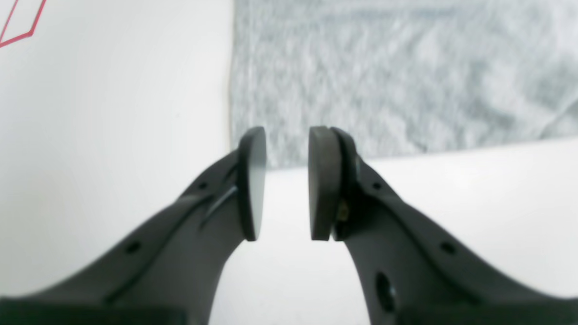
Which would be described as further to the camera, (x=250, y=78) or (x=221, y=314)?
(x=250, y=78)

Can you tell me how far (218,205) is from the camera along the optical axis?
8.0 centimetres

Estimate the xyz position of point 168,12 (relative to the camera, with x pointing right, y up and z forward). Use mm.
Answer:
(-149, 185, 327)

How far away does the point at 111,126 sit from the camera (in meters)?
0.287

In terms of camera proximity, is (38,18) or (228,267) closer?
(228,267)

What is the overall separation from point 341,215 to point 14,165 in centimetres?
38.2

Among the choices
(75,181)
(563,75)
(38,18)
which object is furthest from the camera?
(38,18)

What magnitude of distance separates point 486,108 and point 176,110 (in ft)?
0.933

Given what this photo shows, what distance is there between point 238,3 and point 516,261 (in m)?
0.353

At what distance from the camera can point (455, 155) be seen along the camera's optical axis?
207 mm

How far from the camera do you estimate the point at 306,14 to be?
280mm

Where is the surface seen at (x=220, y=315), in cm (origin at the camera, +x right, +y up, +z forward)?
(-5.2, -11.7, 20.4)

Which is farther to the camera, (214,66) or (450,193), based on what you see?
(214,66)

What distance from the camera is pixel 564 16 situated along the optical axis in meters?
0.225

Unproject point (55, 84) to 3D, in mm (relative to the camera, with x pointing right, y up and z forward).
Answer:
(-287, 97, 327)

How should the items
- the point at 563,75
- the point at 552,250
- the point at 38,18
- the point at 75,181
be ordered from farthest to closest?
the point at 38,18 > the point at 75,181 > the point at 563,75 > the point at 552,250

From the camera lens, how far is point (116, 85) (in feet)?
1.001

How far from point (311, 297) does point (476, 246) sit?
12.4cm

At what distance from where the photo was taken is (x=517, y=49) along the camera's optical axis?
22.3cm

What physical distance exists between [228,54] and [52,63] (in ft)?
0.815

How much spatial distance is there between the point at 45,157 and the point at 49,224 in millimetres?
78

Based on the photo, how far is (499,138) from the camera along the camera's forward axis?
0.202 m

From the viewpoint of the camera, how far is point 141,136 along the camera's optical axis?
0.898ft
